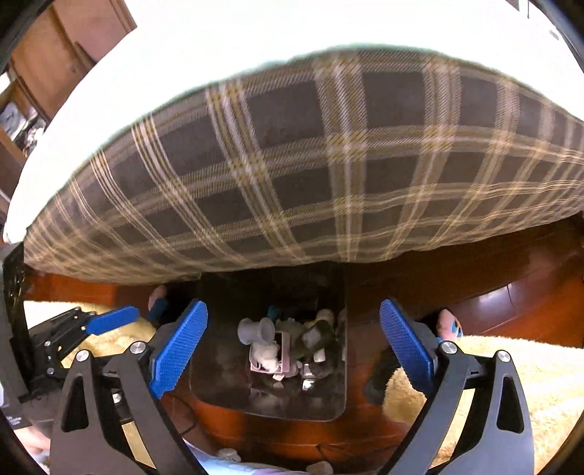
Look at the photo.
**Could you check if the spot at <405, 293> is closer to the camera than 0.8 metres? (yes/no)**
Yes

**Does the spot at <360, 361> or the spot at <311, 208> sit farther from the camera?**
spot at <360, 361>

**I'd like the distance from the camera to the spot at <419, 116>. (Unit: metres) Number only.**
0.065

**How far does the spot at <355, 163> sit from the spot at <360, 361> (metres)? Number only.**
0.372

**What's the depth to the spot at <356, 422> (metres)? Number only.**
0.340

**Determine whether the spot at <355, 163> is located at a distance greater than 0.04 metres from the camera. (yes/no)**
Yes

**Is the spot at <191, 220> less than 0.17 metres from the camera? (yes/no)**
Yes

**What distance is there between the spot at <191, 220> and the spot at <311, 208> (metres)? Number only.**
0.065

